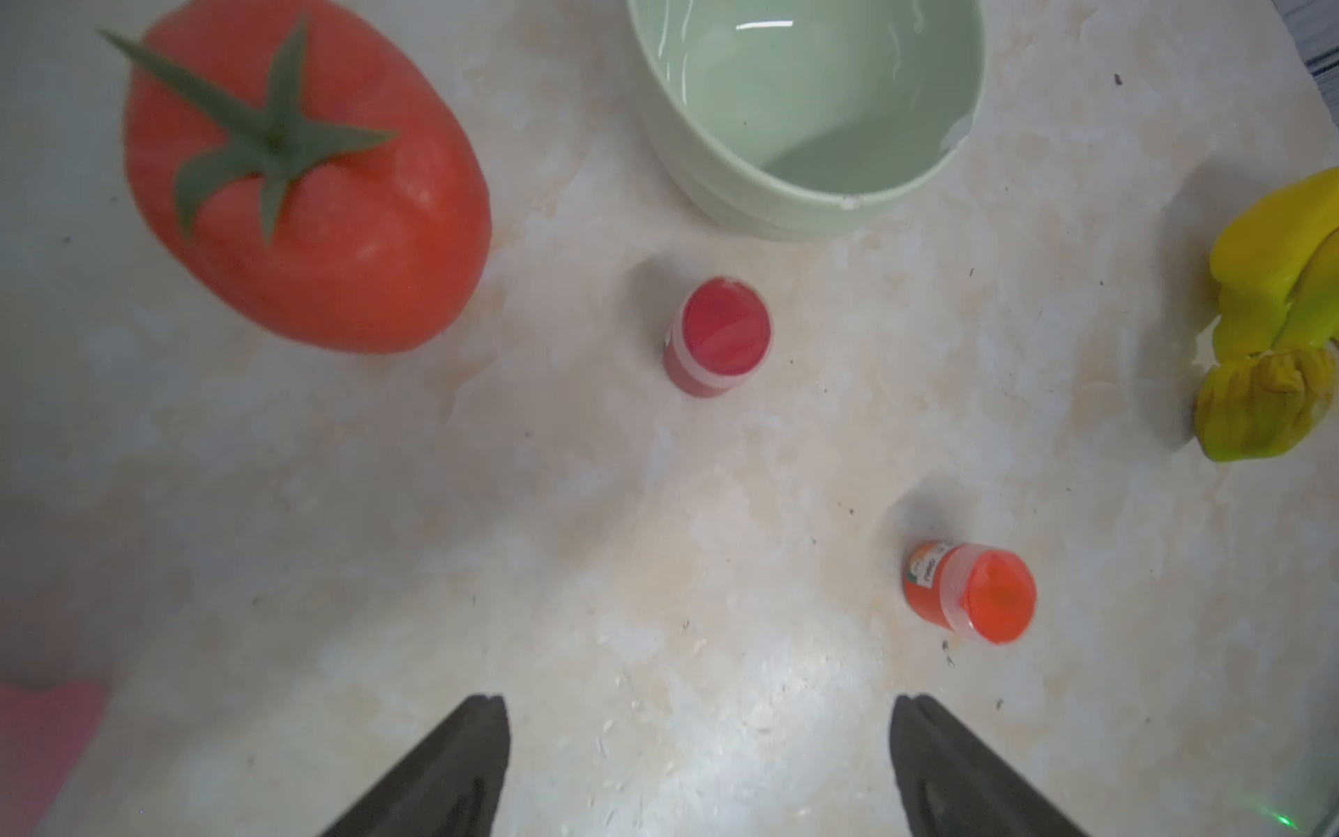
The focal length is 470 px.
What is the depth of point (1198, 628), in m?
0.228
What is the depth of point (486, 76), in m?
0.171
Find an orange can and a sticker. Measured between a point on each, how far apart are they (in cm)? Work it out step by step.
Orange can: pixel (969, 585), depth ≈ 16.5 cm
Sticker: pixel (923, 568), depth ≈ 18.4 cm
Difference across the image ≈ 0.7 cm
Depth difference = 18.4 - 16.5 = 1.9 cm
Distance = sqrt(difference across the image^2 + depth difference^2) = sqrt(0.7^2 + 1.9^2) = 2.0 cm
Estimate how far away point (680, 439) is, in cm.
17.7
